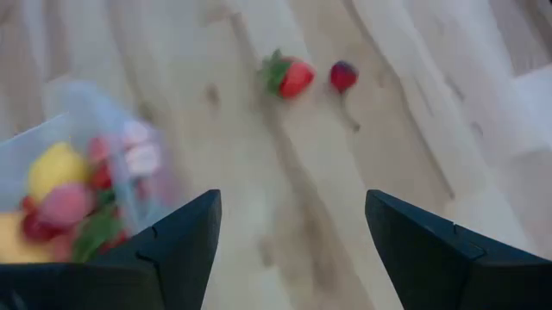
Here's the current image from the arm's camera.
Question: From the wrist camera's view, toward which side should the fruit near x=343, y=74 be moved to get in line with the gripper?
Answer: left

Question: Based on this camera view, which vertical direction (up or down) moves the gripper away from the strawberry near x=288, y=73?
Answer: down

